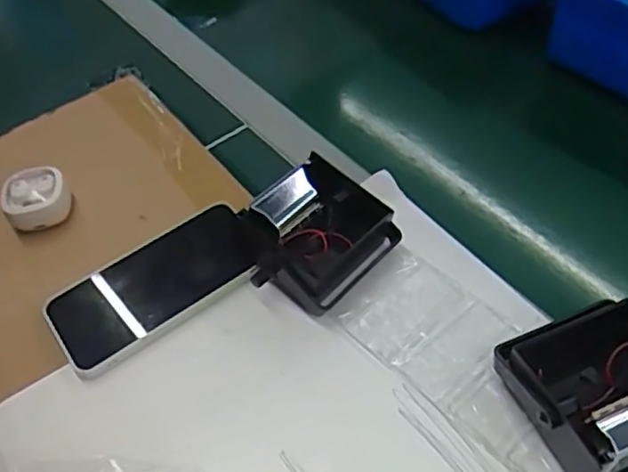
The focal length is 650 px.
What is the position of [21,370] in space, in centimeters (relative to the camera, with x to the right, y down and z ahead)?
(-20.3, 9.3, 45.1)

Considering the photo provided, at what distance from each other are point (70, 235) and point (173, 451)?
0.727ft

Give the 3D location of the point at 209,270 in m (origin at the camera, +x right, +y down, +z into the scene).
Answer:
(-0.076, 0.025, 0.476)

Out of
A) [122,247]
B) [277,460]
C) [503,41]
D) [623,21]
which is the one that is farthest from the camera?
[503,41]

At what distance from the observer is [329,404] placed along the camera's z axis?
415mm

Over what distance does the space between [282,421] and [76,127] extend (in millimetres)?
368

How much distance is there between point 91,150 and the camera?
1.962 feet

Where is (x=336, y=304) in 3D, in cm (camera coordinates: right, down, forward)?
(1.6, 4.8, 45.6)

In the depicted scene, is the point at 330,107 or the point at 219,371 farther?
the point at 330,107

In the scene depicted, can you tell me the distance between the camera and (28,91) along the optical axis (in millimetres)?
839

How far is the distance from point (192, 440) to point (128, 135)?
307 mm

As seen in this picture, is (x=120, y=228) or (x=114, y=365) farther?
(x=120, y=228)

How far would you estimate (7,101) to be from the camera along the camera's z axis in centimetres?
84.0

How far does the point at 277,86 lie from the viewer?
2.557 feet

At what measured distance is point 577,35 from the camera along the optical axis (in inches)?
26.02

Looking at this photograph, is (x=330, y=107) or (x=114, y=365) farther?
(x=330, y=107)

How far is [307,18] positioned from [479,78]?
21.3 cm

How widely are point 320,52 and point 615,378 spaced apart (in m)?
0.50

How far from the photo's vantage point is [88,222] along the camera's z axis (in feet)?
1.77

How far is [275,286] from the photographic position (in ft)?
1.51

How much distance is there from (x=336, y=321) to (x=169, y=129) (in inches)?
10.49

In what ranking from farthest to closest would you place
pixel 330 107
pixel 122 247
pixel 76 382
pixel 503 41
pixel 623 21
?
pixel 330 107 → pixel 503 41 → pixel 623 21 → pixel 122 247 → pixel 76 382

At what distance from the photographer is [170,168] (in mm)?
573
